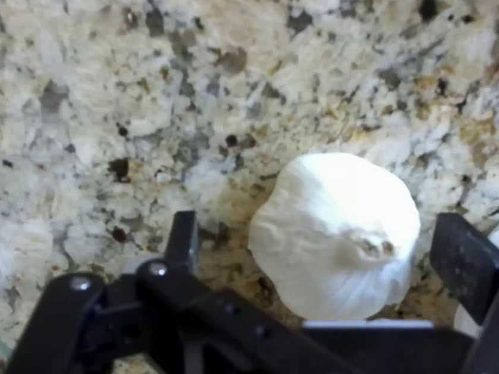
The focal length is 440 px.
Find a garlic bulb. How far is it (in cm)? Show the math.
Location: (334, 236)
Endpoints: (248, 236), (418, 236)
Size in the image = 418 − 248 = 170 px
Physical size ≈ 5.5 cm
Depth = focal length × physical size / size in the image = 440 × 5.5 / 170 = 14.2 cm
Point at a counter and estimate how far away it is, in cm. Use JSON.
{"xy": [31, 120], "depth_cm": 16.9}
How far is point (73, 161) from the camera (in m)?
0.17
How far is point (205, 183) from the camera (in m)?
0.17
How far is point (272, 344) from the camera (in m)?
0.08
